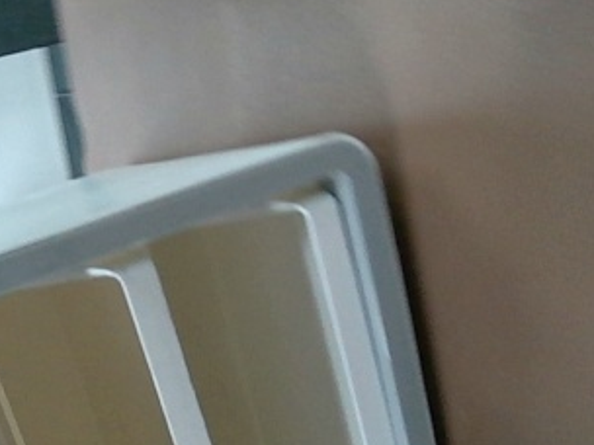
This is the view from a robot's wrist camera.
- viewer distance to the spot at (x=358, y=442) (centimeters): 28
- estimated depth of the spot at (x=182, y=6) (centimeters): 39
- the spot at (x=544, y=186) depth estimate (centimeters): 21
- the spot at (x=460, y=408) or the spot at (x=186, y=121) nearer camera: spot at (x=460, y=408)
- dist the spot at (x=460, y=408) to the spot at (x=544, y=186) (centimeters): 10
- depth at the spot at (x=491, y=309) (centimeters): 24
- the spot at (x=381, y=120) depth (centimeters): 27
- 3D dist the spot at (x=491, y=309) to the spot at (x=358, y=442) (centimeters): 8
